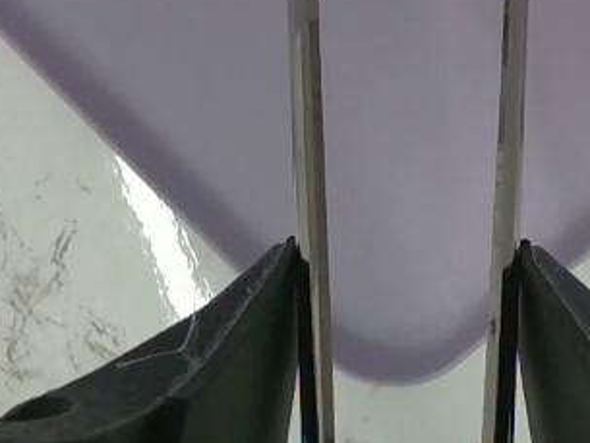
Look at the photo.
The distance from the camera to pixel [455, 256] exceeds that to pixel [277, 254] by thirteen centimetres.
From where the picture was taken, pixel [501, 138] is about twenty-five centimetres away.
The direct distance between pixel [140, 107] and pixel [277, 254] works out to fourteen centimetres.
